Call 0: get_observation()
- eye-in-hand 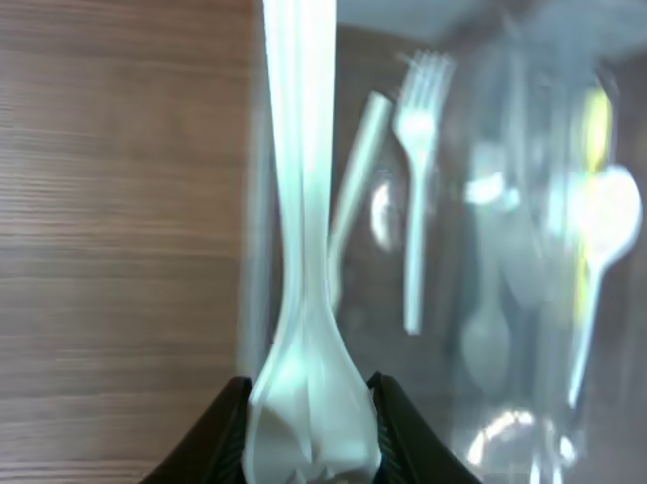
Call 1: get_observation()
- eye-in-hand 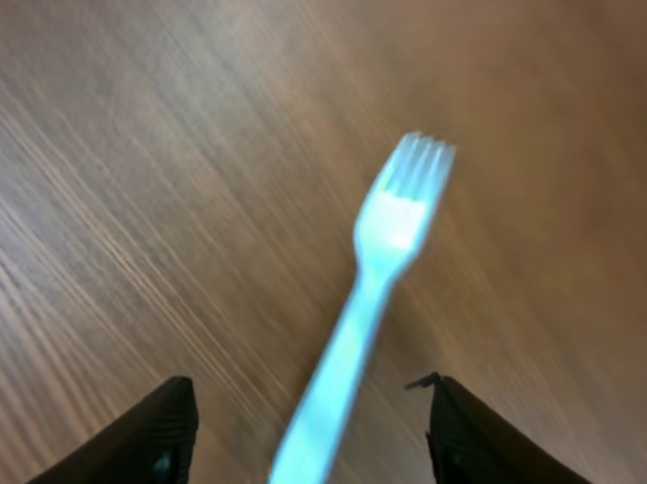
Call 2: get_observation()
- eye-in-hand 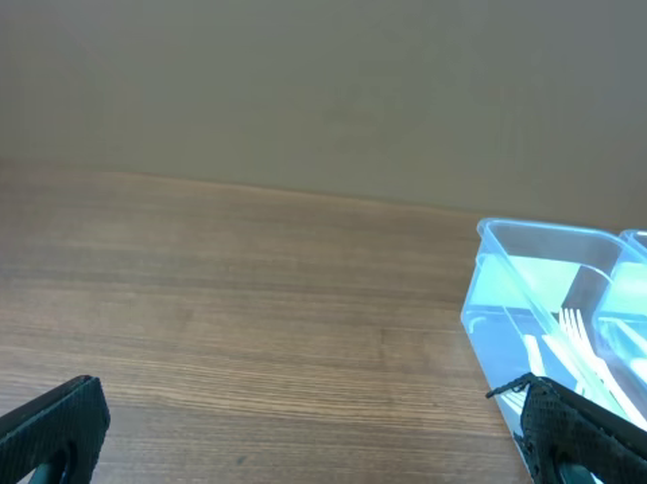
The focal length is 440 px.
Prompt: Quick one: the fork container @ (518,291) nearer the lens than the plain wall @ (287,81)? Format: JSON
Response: {"result": true}

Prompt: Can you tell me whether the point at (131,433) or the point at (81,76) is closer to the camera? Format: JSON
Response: {"result": "point at (131,433)"}

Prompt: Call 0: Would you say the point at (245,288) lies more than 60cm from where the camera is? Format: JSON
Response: {"result": false}

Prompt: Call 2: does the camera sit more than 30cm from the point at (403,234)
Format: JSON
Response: {"result": true}

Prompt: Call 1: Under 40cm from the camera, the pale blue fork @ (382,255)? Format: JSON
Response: {"result": true}

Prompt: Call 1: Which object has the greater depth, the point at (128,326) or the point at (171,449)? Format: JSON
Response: {"result": "point at (128,326)"}

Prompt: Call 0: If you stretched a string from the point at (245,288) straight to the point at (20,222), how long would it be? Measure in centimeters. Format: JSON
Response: {"result_cm": 12.5}

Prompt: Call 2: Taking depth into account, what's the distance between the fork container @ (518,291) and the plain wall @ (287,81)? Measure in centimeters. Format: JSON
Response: {"result_cm": 38.5}

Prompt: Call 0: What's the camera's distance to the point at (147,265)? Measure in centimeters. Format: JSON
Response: {"result_cm": 24.5}

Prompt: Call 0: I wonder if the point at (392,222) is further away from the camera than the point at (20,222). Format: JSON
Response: {"result": true}

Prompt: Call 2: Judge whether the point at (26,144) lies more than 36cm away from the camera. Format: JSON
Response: {"result": true}

